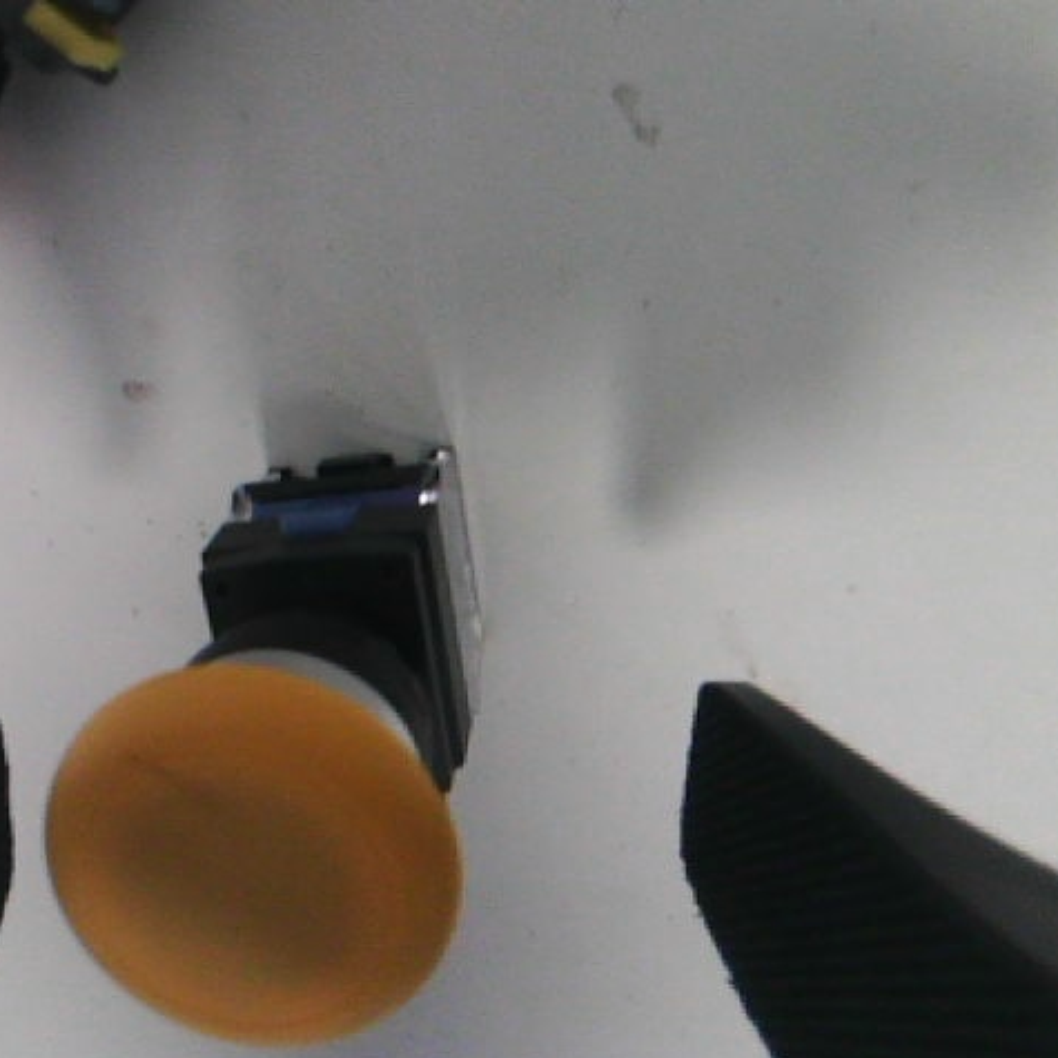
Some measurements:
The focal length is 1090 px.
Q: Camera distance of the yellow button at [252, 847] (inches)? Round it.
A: 4 inches
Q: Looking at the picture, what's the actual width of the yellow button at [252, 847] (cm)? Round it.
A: 4 centimeters
